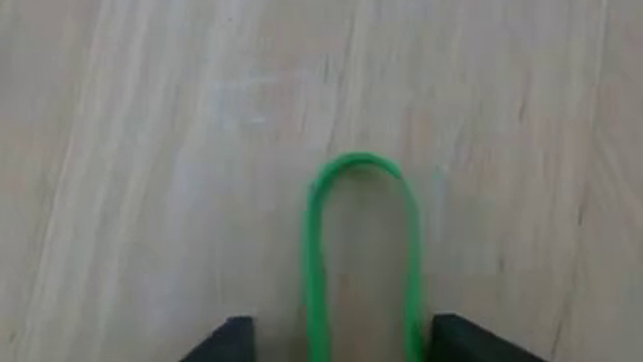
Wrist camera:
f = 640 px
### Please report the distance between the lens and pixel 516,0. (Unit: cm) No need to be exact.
That's 11 cm.

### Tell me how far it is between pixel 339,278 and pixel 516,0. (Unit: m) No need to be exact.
My estimate is 0.05 m.

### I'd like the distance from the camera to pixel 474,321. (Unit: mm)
I'd estimate 102 mm.

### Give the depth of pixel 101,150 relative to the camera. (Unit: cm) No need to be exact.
Pixel 101,150 sits about 10 cm away.

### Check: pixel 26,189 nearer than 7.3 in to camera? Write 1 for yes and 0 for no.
1

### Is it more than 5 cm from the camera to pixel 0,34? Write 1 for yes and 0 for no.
1

